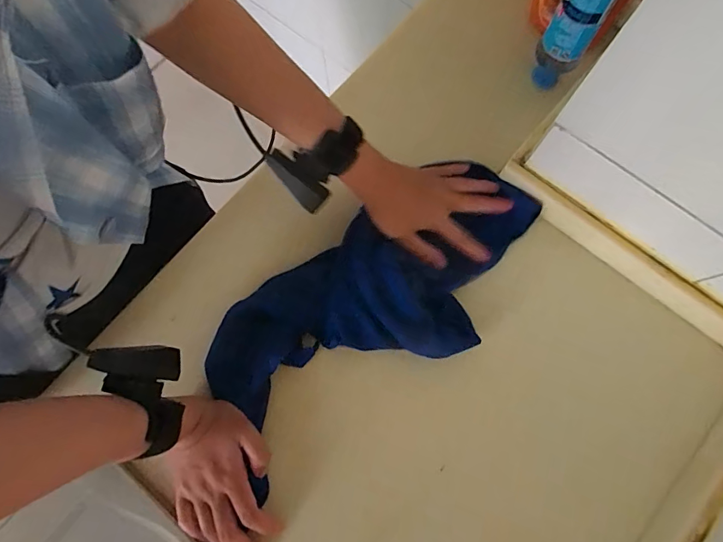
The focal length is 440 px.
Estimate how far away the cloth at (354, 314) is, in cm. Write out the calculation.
Opposite edges: (207, 353), (541, 211)
Actual size ≈ 36.4 cm
Size in pixels = sqrt((541 - 207)^2 + (353 - 211)^2) = 363 px
Depth = focal length * actual size / size in pixels = 440 * 36.4 / 363 = 44.1 cm
